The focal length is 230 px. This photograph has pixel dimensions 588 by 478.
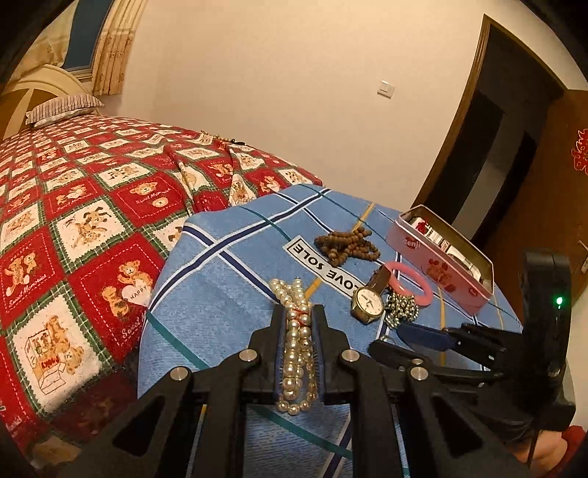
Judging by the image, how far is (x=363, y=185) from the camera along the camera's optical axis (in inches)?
52.34

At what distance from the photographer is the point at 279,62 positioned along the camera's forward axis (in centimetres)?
105.4

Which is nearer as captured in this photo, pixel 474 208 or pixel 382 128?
pixel 382 128

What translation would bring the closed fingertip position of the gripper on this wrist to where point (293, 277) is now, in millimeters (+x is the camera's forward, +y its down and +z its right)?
(65, -14, -3)

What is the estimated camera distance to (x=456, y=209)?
247.1 centimetres

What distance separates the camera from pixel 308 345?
11.2 centimetres

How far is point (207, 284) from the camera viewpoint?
153mm

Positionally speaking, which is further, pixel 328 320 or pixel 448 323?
pixel 448 323

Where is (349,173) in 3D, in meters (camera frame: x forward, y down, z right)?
(1.321, -0.498, 0.332)

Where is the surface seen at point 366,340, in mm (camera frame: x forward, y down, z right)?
(174, 72, 59)

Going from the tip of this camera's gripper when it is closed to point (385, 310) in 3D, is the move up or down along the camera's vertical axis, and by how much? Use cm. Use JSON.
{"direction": "down", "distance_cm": 2.3}

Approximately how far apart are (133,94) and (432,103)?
7.444 feet

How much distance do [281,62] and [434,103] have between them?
3.182 ft

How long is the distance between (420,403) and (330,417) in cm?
8.1

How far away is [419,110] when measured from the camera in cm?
96.7

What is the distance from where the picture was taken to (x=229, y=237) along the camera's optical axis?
0.617 ft

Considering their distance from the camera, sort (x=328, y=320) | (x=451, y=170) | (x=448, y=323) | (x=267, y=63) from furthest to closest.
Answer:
(x=451, y=170)
(x=267, y=63)
(x=448, y=323)
(x=328, y=320)

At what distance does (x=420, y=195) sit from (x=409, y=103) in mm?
576

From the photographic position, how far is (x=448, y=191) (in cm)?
239.4

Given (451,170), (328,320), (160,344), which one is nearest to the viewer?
(160,344)

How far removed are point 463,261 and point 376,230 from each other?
8.52 inches

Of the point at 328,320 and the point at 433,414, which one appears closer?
the point at 433,414

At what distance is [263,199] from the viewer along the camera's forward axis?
0.278 m

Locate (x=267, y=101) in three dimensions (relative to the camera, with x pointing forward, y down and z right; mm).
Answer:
(1222, -988, -188)

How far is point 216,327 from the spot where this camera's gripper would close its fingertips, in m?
0.052

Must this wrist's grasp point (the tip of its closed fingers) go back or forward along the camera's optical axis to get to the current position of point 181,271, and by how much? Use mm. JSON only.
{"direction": "forward", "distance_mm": 24}

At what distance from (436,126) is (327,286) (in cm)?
134.2
